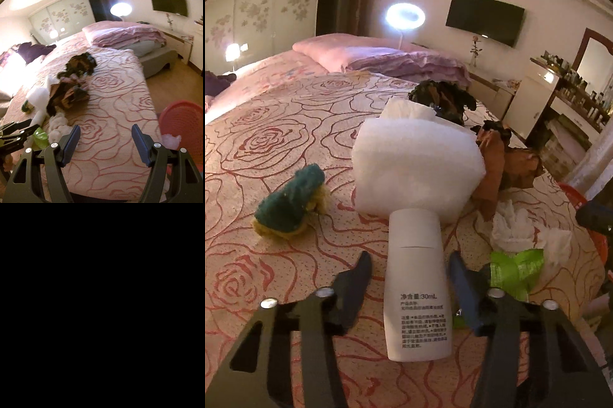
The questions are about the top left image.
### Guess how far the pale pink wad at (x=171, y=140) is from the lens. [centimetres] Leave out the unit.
23.2

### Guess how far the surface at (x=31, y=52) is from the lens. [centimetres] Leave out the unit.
114.7

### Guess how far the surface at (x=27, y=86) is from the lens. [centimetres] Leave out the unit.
37.0

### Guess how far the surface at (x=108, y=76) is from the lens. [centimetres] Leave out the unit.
25.2

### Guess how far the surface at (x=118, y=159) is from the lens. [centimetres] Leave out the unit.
12.8

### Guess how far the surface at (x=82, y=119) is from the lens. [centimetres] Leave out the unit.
19.1

